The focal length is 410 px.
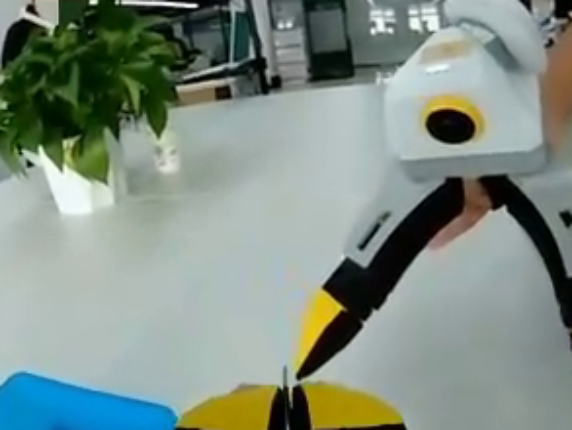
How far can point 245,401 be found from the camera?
9.8 centimetres

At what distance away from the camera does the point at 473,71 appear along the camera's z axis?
5.81 inches

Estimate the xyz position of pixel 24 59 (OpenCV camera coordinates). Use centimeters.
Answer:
(-38.2, -22.3, 48.2)

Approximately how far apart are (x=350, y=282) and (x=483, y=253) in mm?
206

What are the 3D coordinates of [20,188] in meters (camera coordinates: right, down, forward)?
(-0.667, -0.061, 0.881)

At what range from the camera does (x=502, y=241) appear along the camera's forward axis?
0.365 meters

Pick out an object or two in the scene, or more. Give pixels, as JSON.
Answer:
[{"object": "potted plant", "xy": [73, 102]}]

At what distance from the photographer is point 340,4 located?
16.217 feet

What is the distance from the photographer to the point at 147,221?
54.4 cm

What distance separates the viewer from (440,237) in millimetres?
228

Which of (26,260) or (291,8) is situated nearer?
(26,260)

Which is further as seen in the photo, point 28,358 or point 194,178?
point 194,178

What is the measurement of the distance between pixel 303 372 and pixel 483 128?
0.150 metres

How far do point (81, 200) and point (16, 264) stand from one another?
0.172 m

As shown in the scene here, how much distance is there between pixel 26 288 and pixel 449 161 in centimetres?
45.4

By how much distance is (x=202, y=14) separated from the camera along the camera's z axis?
196.56 inches

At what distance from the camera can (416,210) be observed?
0.208m

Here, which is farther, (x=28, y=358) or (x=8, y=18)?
(x=8, y=18)
